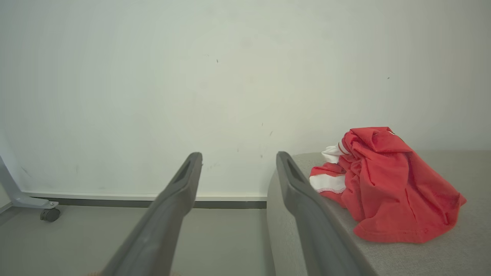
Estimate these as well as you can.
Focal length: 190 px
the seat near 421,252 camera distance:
23.9 cm.
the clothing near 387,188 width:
13.2 cm.
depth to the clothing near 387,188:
24.7 cm.
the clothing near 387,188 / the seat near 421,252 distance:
9.8 cm.
